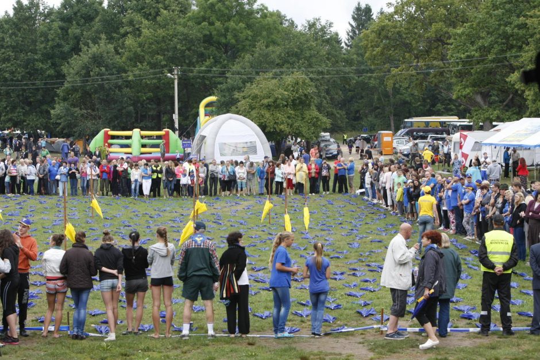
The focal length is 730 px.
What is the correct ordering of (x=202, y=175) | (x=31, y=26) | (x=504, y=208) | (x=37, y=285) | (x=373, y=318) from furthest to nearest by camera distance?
(x=31, y=26)
(x=202, y=175)
(x=504, y=208)
(x=37, y=285)
(x=373, y=318)

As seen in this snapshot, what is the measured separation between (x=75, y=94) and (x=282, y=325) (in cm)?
5657

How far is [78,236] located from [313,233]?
36.8 ft

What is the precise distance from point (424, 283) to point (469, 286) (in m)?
4.81

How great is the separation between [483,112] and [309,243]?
32.1m

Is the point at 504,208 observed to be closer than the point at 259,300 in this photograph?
No

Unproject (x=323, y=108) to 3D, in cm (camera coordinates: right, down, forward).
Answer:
(492, -664, 6712)

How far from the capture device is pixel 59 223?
22953 mm

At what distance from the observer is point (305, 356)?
10258 millimetres

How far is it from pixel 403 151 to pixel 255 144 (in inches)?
633

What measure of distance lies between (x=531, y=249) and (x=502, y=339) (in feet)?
5.06

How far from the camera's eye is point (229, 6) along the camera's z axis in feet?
234

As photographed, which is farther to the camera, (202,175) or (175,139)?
(175,139)

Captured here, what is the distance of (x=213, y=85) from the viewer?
6819cm

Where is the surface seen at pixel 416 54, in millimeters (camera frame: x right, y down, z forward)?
(12272, -10560, 60906)

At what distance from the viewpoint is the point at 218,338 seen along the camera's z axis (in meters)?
11.3

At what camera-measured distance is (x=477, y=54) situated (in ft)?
155

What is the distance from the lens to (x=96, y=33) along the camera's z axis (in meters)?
74.4

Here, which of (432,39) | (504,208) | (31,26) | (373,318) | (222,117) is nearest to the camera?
(373,318)

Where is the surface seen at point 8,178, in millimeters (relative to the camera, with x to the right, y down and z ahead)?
(-11318, -50, 31453)

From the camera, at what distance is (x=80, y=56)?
6725 centimetres

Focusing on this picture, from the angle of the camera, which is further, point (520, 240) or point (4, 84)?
point (4, 84)

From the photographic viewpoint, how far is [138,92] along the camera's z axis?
220 ft
